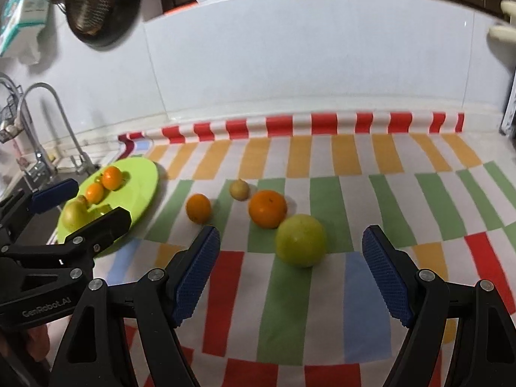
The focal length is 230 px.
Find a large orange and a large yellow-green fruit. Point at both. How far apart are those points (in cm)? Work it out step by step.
Large orange: at (268, 208), depth ≈ 23.1 cm
Large yellow-green fruit: at (301, 242), depth ≈ 18.8 cm
Gap across the image ≈ 3.9 cm
Depth gap = 23.1 - 18.8 = 4.3 cm
Total distance = sqrt(gap across the image^2 + depth gap^2) = sqrt(3.9^2 + 4.3^2) = 5.8 cm
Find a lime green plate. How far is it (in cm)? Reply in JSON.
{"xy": [140, 174], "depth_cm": 32.9}
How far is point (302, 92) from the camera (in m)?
0.376
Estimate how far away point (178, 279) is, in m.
0.070
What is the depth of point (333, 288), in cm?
18.4
